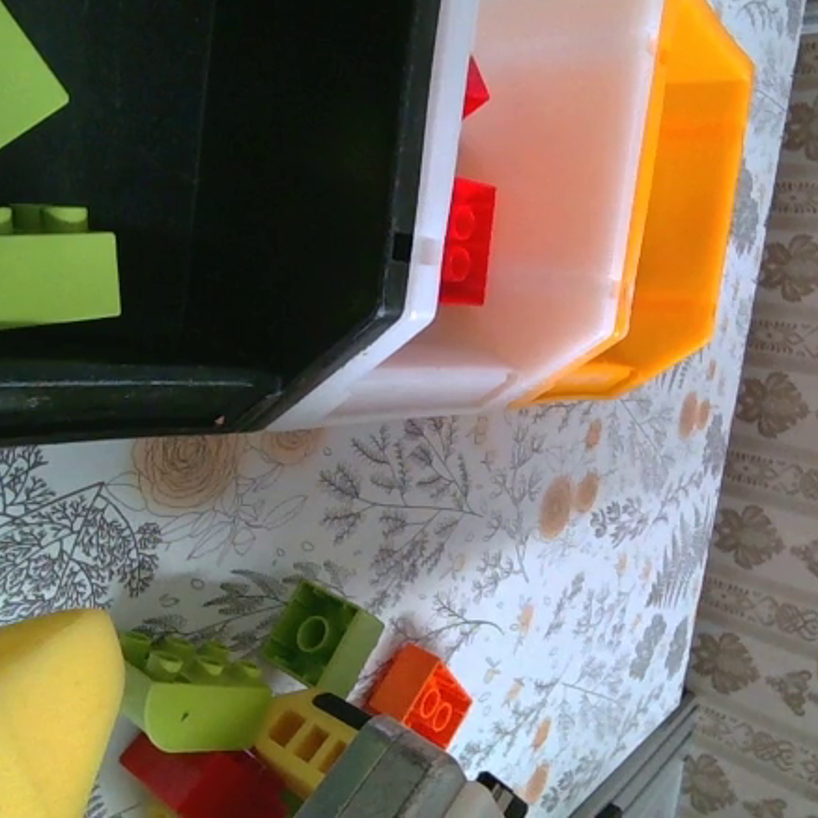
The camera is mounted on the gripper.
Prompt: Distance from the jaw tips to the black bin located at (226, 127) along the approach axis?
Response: 0.14 meters along the approach axis.

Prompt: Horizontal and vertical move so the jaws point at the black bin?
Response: The offset is 0.07 meters left and 0.04 meters up.

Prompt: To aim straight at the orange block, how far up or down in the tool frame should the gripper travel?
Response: Looks like 0.19 meters down.

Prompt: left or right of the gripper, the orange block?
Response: left

